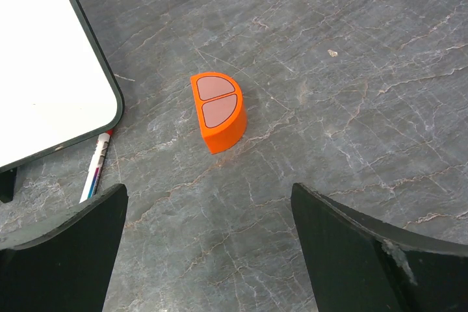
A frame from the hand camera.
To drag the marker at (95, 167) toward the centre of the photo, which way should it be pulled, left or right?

right

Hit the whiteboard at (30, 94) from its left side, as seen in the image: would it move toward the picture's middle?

yes

